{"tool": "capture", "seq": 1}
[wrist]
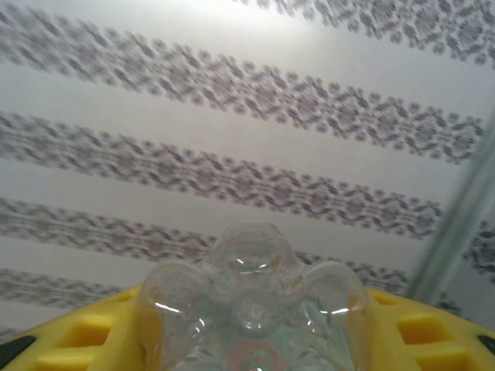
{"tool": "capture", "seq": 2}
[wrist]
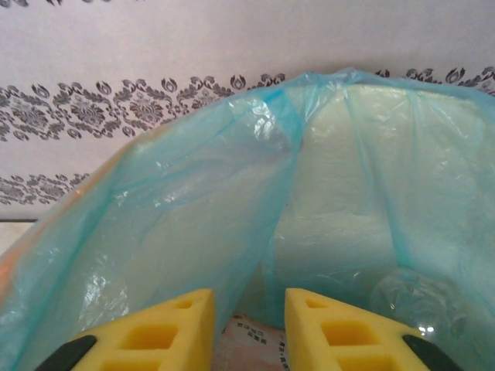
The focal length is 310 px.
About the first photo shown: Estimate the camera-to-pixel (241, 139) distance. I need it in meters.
0.438 metres
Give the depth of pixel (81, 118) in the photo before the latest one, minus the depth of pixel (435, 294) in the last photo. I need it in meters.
0.217 metres
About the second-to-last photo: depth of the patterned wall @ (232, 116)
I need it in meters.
0.425 metres
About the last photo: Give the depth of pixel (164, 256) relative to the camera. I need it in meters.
0.150 metres
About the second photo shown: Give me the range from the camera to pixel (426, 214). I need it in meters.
0.181 metres
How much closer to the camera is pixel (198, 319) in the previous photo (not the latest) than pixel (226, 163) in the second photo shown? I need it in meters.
0.080 metres
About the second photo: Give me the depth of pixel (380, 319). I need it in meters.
0.070 metres
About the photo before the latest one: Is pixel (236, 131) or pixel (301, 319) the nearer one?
pixel (301, 319)
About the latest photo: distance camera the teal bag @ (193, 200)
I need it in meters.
0.151 metres
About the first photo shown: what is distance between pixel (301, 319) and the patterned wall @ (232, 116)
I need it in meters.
0.380 metres
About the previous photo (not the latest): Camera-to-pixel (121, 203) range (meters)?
0.469 metres
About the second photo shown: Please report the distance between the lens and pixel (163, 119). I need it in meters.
0.299 metres
